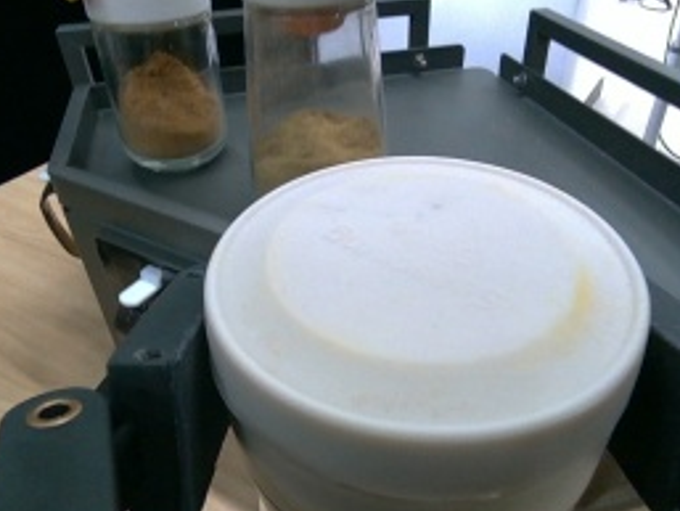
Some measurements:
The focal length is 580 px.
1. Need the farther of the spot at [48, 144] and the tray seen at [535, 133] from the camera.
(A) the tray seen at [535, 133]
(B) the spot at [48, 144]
(B) the spot at [48, 144]
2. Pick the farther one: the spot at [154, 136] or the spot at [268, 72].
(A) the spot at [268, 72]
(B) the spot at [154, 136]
(B) the spot at [154, 136]
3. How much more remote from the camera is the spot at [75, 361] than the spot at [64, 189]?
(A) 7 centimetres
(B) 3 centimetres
(A) 7 centimetres
